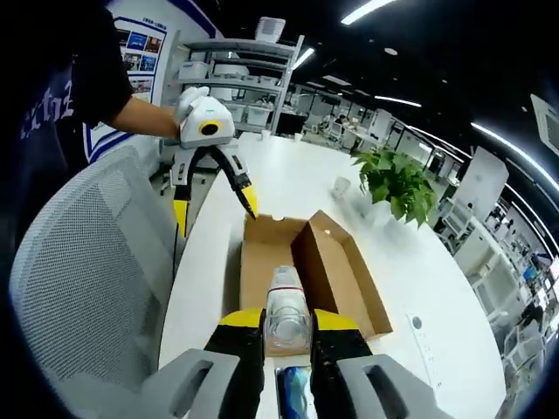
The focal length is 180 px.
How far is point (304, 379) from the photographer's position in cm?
19.3

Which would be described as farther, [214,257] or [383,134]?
[383,134]

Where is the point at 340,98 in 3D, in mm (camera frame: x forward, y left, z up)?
(5305, -1832, 4513)

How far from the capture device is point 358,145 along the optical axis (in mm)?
5369

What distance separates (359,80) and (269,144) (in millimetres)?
5122

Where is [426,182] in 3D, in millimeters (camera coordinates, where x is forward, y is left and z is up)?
(519, -496, 149)

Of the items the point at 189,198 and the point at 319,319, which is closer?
the point at 319,319

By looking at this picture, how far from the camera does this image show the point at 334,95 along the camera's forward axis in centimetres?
527.0

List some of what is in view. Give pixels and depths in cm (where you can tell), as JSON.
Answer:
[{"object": "open shoe box", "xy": [301, 266], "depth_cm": 43.1}, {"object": "table", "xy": [205, 279], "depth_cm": 34.6}, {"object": "lid", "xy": [349, 271], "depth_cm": 43.9}, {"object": "bottle", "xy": [285, 305], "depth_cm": 10.4}, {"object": "blue pack", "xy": [293, 393]}]

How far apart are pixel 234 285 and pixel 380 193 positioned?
1.655 feet

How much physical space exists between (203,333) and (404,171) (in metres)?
0.718

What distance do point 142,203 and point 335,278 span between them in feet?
1.353

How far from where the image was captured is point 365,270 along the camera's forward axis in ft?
1.412

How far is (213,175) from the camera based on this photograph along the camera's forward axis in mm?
2245

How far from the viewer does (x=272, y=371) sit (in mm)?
238

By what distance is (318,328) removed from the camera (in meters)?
0.083

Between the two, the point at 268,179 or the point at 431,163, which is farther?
the point at 431,163

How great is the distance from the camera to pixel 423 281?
1.661 ft
